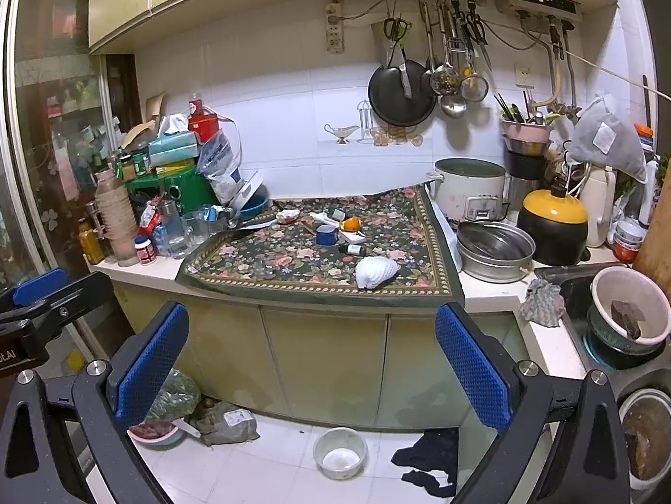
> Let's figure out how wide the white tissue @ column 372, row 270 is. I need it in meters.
roughly 0.093 m
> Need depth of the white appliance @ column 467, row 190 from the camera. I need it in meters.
It's 0.751 m away.
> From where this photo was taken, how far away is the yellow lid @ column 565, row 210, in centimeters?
Estimated at 55.8 cm.
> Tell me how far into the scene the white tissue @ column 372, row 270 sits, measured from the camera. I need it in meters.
Its depth is about 0.629 m.
